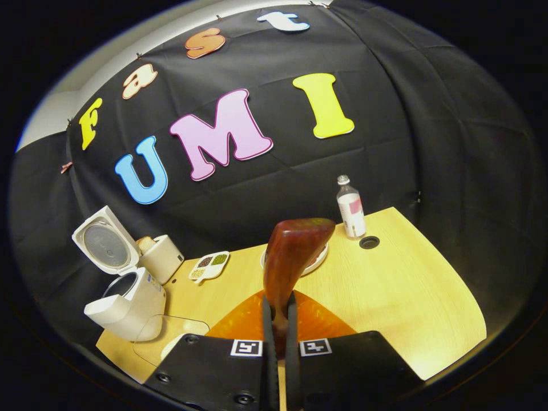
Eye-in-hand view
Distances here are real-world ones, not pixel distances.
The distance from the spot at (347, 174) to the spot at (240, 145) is 16.4 inches.
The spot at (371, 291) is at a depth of 11.2 inches.
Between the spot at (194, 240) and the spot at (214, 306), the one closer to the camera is the spot at (214, 306).
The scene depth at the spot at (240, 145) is 24.8 inches.
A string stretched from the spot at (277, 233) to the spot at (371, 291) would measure 12.6 inches.
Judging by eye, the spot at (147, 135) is 24.2 inches from the camera.
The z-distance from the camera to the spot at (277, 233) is 3.6 inches.
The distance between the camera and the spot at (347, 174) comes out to 25.5 inches.
